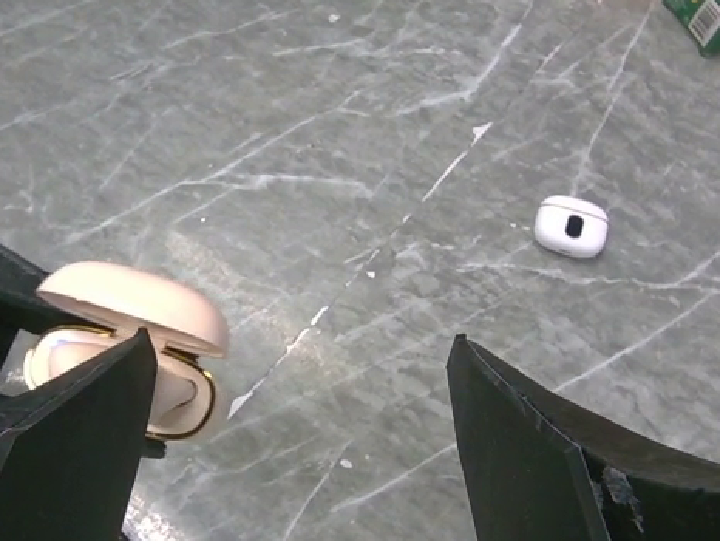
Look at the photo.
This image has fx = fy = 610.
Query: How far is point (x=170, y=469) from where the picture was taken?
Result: About 41.5 cm.
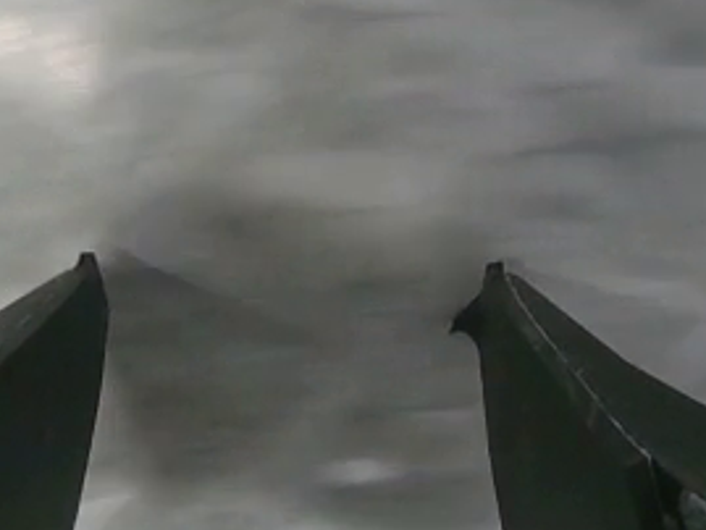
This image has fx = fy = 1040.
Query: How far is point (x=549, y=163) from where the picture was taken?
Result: About 14.6 cm.
